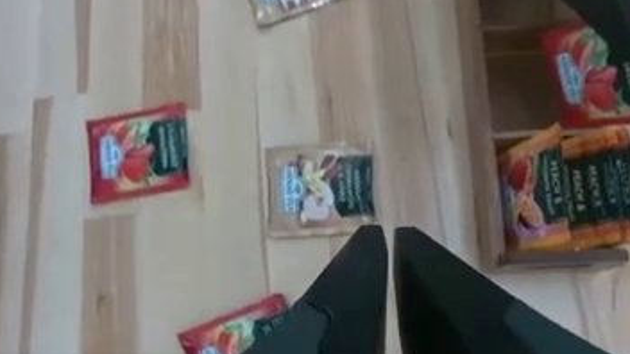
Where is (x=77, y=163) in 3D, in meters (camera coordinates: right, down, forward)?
(-0.178, -0.011, 0.442)

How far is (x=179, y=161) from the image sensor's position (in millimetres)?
431

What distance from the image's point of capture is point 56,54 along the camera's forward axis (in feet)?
1.536

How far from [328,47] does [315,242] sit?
0.491 ft

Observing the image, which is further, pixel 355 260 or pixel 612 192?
pixel 612 192

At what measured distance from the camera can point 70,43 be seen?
469 mm

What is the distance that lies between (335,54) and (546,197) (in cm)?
19.1

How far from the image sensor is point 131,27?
46.7cm

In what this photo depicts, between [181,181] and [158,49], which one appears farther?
[158,49]

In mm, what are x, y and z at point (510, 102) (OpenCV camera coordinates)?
(140, -53, 408)

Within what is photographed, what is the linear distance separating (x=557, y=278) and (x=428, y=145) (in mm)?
123

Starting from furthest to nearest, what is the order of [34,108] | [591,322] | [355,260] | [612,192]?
[34,108], [591,322], [612,192], [355,260]

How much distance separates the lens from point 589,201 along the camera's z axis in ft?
1.081

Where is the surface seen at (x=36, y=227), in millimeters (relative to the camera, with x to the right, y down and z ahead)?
(-203, 37, 433)

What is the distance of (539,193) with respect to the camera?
337 millimetres

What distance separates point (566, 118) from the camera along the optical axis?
0.354m

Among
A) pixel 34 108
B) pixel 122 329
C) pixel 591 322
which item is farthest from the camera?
pixel 34 108

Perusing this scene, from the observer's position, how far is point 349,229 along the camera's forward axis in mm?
404

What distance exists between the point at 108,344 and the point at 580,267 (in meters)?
0.322

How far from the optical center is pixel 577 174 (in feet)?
1.098

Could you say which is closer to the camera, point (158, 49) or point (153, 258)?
point (153, 258)

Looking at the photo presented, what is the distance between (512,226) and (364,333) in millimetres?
310

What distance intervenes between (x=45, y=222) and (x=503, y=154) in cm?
32.8
